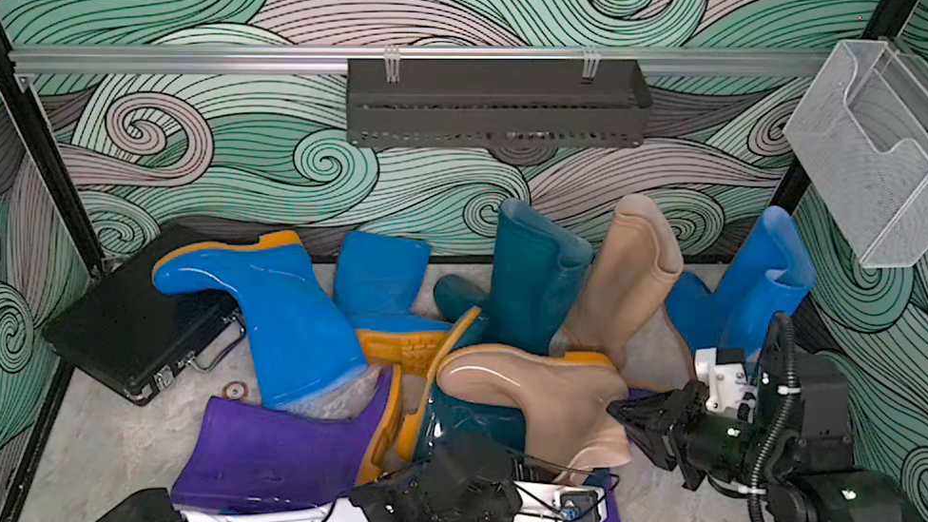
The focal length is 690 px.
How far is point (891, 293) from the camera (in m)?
0.943
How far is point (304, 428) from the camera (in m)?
1.008
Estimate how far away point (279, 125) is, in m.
1.077
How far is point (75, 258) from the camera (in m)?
1.228
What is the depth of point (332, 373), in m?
1.024
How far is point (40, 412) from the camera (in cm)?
108.8
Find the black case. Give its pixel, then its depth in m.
(140, 337), 1.081 m
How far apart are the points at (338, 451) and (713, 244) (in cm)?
79.3
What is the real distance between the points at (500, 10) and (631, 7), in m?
0.176
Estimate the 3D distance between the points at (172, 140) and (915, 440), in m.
1.139
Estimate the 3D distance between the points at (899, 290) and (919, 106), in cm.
23.7
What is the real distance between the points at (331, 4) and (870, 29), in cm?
73.1
